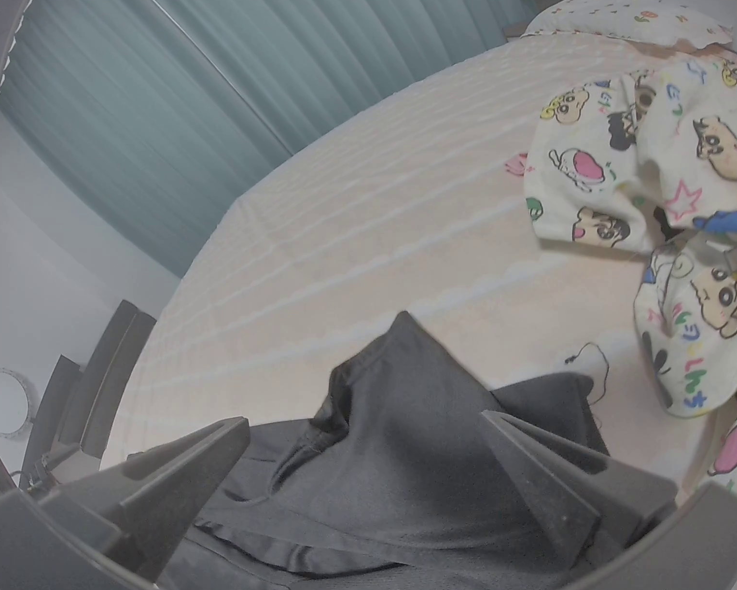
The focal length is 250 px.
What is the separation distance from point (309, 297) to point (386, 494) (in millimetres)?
217

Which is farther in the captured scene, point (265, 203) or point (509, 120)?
point (265, 203)

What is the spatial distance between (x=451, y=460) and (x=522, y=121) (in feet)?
1.345

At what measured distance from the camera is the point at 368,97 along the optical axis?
3.404ft

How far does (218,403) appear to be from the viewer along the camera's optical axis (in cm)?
26.5

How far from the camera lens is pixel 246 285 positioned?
1.355 ft

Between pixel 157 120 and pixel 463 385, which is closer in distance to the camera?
pixel 463 385

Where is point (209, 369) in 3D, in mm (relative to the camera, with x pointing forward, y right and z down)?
(323, -236, 111)

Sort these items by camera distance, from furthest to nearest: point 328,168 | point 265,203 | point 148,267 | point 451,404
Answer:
point 148,267 → point 265,203 → point 328,168 → point 451,404

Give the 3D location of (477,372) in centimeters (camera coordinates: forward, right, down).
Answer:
(15.0, 7.0, 4.9)

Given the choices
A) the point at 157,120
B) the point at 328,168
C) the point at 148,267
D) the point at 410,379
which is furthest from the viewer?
the point at 148,267

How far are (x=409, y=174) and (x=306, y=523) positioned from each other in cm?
40.4

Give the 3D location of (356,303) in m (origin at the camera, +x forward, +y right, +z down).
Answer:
(0.243, -0.012, 0.008)

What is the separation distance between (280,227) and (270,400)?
1.208 ft

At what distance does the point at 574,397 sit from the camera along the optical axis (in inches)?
4.09

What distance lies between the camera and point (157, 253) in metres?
1.751

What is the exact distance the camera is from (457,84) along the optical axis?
51.8 cm

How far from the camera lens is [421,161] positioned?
0.347 meters

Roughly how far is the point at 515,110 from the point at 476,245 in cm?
29.8

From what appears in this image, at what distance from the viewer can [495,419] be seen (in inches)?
3.20

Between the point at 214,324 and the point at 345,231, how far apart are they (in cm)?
28.8

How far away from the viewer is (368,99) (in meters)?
1.045

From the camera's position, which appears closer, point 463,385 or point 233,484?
point 463,385
